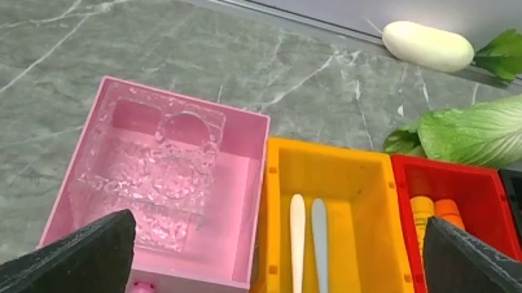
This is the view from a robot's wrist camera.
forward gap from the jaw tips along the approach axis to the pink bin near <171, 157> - 23.5 cm
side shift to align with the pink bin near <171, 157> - 11.8 cm left
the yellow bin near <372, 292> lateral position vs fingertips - 7.2 cm right
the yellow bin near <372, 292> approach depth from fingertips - 12.3 cm
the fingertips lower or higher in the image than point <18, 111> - lower
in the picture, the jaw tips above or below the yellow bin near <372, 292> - above
